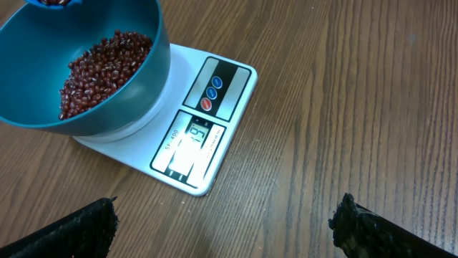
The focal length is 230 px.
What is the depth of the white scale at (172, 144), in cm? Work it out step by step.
Real size ≈ 15.0 cm
Edge pixels: (139, 170), (194, 49)
Apparent size = √((194 − 139)² + (170 − 49)²) = 133 px
Distance = focal length × real size ÷ apparent size = 230 × 15.0 ÷ 133 = 25.9 cm
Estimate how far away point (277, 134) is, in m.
0.24
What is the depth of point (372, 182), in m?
0.21
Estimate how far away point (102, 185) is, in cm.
25.2
